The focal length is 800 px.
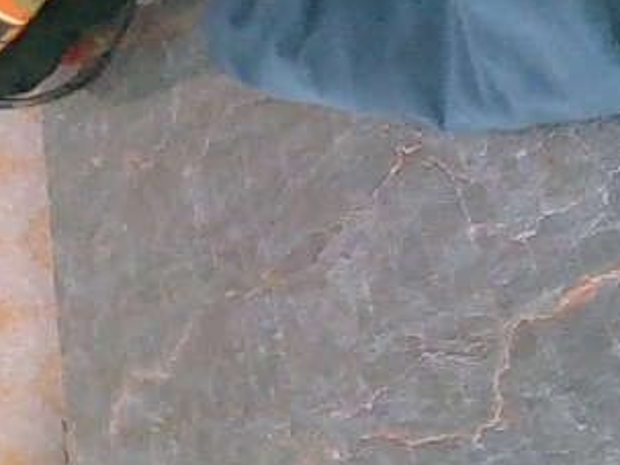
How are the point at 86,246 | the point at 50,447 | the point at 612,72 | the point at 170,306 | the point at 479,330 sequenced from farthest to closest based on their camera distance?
1. the point at 50,447
2. the point at 86,246
3. the point at 170,306
4. the point at 479,330
5. the point at 612,72

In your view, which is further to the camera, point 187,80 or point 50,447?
point 50,447

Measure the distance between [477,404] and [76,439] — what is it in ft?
1.499

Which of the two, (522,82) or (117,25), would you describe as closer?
(522,82)

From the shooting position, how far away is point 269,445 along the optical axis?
452mm

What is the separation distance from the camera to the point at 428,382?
35.0cm

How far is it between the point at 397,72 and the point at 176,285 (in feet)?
0.870

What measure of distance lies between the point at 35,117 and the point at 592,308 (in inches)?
25.65

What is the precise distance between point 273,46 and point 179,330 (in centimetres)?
24.8

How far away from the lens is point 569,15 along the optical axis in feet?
0.779

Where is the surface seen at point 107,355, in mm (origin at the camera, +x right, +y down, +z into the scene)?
(-154, 94, 624)

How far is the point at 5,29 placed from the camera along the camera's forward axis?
49.2 cm

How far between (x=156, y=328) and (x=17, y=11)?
8.67 inches

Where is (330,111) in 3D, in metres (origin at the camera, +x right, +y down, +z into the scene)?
(0.011, -0.059, 0.394)

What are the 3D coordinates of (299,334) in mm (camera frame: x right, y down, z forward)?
(-5, 54, 425)

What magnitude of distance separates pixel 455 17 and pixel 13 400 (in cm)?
63.1

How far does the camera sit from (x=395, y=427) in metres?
0.368

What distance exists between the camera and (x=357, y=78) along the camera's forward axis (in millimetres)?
323

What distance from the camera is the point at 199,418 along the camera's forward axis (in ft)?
1.694

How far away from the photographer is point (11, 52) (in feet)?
1.754

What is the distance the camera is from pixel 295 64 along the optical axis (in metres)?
0.334

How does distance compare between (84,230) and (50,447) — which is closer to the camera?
(84,230)

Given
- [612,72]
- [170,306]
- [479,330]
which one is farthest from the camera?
[170,306]
